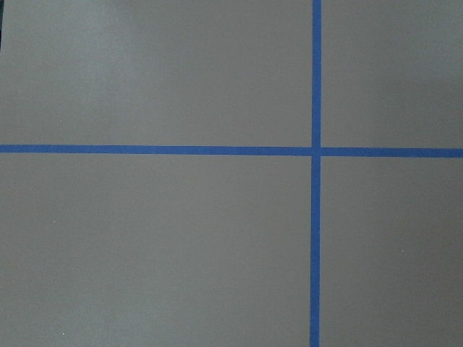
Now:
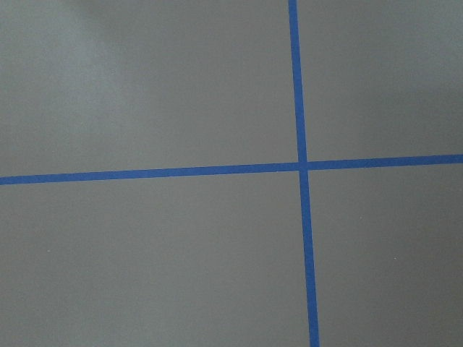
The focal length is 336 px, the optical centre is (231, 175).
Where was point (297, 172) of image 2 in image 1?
[309, 157]
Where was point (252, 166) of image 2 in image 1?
[263, 148]
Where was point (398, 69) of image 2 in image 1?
[423, 56]
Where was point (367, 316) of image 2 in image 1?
[369, 305]
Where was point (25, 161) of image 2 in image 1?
[32, 130]
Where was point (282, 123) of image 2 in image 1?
[297, 105]
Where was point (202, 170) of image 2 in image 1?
[212, 150]
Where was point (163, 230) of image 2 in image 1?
[169, 208]
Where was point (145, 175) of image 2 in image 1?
[154, 151]
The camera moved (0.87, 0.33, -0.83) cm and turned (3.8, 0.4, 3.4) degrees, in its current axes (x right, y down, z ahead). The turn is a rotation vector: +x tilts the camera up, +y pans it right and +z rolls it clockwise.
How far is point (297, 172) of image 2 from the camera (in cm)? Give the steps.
Match in image 1: (309, 157)
Lens distortion: small
With the camera's turn undone = (309, 157) rotated by (-3.8, -0.4, -3.4) degrees = (306, 175)
Shift in x = 306 - 297 = 9 px, too small to triangulate
Depth ~ 38.6 cm
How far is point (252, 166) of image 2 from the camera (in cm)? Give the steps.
Match in image 1: (263, 148)
Lens distortion: small
With the camera's turn undone = (263, 148) rotated by (-3.8, -0.4, -3.4) degrees = (260, 169)
Shift in x = 260 - 252 = 8 px, too small to triangulate
Depth ~ 39.2 cm
